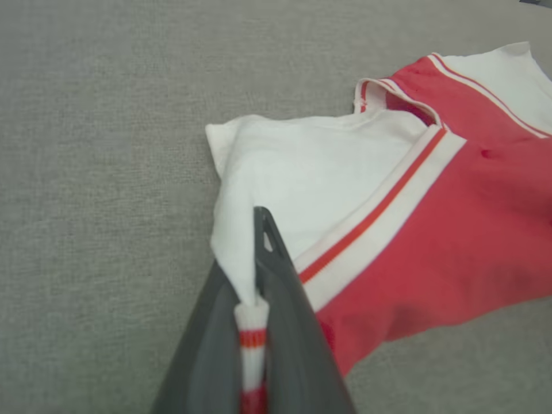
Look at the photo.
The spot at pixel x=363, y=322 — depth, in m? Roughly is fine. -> Around 0.12 m.
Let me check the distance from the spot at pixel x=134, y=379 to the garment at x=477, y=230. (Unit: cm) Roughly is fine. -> roughly 17 cm
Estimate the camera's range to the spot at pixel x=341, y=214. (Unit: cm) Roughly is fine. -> I'd estimate 14 cm.
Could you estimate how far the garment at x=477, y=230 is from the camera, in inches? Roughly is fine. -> The garment at x=477, y=230 sits about 6 in away.
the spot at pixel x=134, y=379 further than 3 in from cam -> yes
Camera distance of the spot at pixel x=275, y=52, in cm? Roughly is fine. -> Its depth is about 21 cm.
